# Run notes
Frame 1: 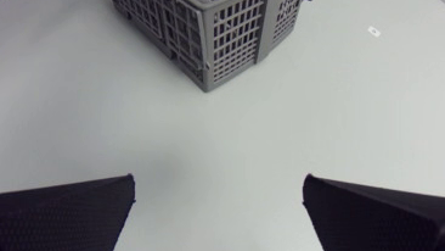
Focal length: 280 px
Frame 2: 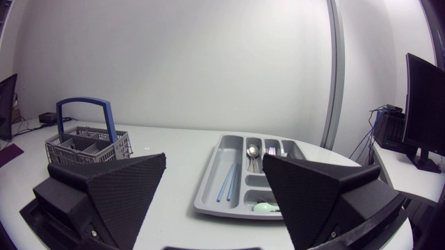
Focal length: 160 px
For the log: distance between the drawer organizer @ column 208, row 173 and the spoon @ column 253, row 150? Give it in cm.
23.6 centimeters or so.
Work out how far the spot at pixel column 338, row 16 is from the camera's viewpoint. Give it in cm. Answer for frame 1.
Around 34.3 centimeters.
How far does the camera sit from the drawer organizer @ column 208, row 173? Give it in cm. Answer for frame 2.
About 34.7 centimeters from the camera.
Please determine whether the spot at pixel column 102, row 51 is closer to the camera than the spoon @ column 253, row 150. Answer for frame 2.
No
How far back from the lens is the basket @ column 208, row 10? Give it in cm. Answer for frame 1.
Somewhere near 18.1 centimeters.
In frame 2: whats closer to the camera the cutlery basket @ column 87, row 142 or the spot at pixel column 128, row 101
The cutlery basket @ column 87, row 142 is nearer the lens.
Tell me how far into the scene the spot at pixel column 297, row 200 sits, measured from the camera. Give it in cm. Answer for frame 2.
The camera is 6.1 centimeters from the spot at pixel column 297, row 200.
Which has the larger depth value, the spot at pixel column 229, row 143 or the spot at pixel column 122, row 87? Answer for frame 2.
The spot at pixel column 122, row 87, by depth.
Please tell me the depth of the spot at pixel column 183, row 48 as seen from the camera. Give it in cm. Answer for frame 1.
It's 23.9 centimeters away.
